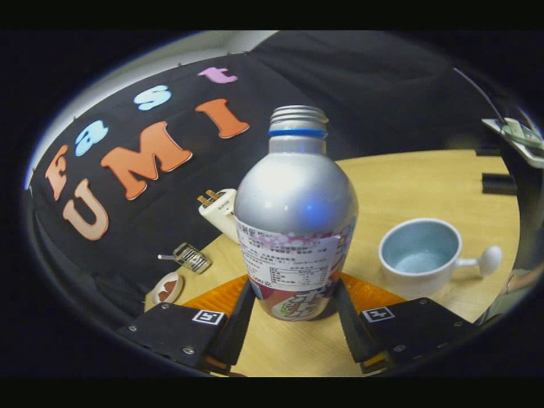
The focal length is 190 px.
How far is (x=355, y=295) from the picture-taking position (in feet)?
0.300

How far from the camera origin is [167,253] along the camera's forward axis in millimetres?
612

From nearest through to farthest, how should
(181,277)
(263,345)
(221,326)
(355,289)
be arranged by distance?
(221,326) < (355,289) < (263,345) < (181,277)

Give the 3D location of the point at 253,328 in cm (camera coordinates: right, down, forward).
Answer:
(-3.2, 20.4, 20.9)

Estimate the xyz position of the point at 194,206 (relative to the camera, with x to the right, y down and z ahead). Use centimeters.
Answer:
(-27.8, 0.8, 62.6)

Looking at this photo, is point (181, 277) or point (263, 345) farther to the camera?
point (181, 277)

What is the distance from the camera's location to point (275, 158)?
0.281 feet

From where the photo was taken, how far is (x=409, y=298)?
10.8 cm

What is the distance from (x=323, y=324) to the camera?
0.159m

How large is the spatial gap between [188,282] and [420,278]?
547 millimetres

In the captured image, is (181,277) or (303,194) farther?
(181,277)

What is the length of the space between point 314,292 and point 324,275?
18mm

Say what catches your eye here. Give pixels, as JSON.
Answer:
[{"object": "table", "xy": [429, 181]}]

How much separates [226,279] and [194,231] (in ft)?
1.135

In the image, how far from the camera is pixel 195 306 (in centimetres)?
8.6

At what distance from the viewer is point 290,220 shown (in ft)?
0.244

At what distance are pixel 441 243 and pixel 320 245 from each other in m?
0.139

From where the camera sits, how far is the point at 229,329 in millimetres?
69
